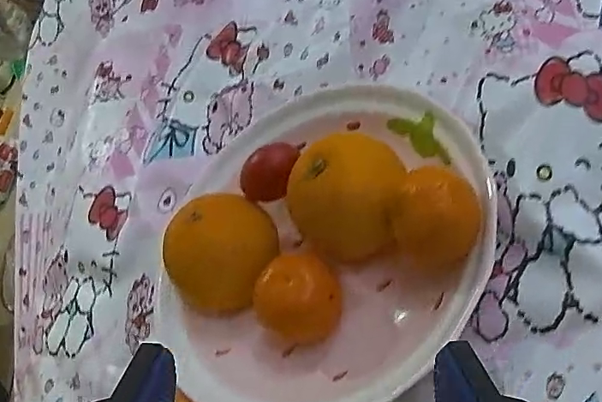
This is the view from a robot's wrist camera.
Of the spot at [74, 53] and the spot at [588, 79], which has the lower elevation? It's the spot at [588, 79].
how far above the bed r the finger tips The tips are 0.104 m up.
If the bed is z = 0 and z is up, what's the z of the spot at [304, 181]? It's 0.034 m up.
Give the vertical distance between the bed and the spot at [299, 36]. Its height is 0.000 m.
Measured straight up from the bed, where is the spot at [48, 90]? Its height is 0.037 m.
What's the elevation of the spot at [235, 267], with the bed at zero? It's 0.023 m up.
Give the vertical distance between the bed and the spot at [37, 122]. Its height is 0.031 m.
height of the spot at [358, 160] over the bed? It's 0.030 m up.
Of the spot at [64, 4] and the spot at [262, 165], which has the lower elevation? It's the spot at [262, 165].
